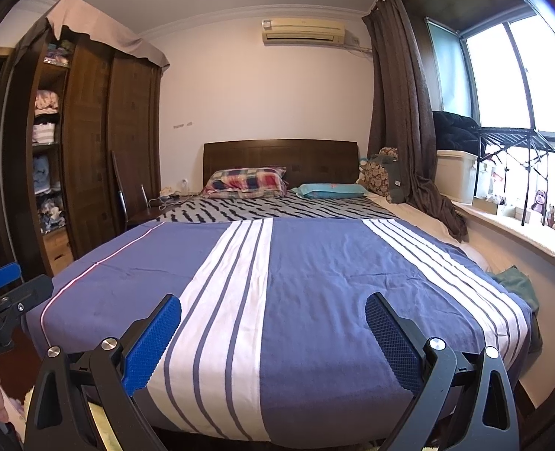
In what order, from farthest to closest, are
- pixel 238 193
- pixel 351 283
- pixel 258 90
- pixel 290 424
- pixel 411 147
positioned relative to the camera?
pixel 258 90 > pixel 238 193 > pixel 411 147 > pixel 351 283 > pixel 290 424

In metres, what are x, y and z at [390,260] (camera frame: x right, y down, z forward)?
(0.357, 0.107, 0.652)

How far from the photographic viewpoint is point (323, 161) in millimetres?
2033

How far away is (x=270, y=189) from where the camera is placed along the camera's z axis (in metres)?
1.734

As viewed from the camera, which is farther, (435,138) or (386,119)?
(386,119)

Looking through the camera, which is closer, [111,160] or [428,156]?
[428,156]

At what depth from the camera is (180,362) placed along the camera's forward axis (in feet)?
0.962

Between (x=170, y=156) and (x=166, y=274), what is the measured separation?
1.966 m

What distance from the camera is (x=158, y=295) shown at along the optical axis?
471 mm

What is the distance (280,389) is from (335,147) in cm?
206.2

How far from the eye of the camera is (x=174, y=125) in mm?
2052

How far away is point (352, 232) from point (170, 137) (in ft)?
6.794

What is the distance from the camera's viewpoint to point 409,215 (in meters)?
1.198

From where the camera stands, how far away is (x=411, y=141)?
4.354 ft

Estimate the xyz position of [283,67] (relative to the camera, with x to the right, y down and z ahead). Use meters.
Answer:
(0.072, -1.557, 1.861)

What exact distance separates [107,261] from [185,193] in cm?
168.4

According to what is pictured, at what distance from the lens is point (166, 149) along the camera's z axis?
2122 millimetres

